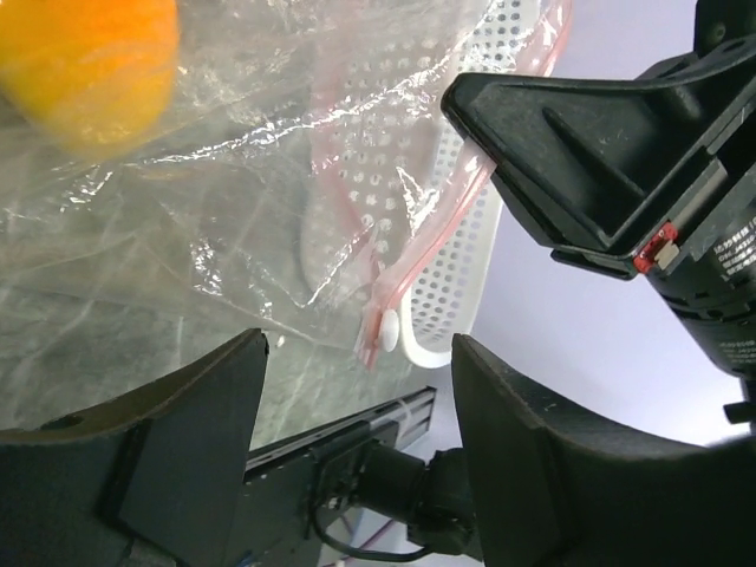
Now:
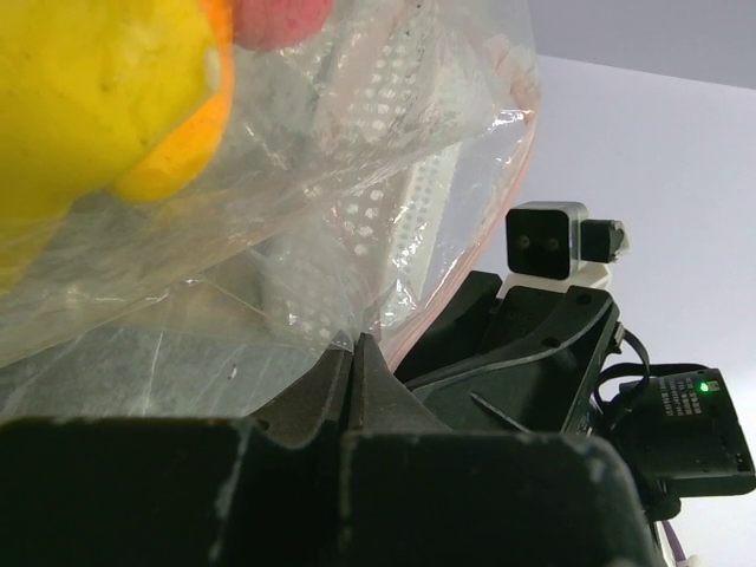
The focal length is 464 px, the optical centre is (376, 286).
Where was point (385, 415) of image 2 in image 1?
on the gripper
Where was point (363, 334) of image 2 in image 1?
moved
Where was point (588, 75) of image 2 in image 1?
out of view
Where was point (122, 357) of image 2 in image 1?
[140, 328]
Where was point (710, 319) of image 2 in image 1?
out of view
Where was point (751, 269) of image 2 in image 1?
out of view
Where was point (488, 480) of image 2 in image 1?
on the gripper
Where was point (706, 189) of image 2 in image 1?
out of view
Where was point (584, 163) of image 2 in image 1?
hidden
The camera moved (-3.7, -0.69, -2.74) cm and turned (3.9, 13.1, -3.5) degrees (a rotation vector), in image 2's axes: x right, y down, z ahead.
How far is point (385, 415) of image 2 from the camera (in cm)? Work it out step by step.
Same point in image 1: it moves with the camera, so can't triangulate
Depth by eye: about 8.2 cm
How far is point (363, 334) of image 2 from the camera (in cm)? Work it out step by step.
Same point in image 1: it moved, so can't triangulate
Depth by eye: about 14.1 cm
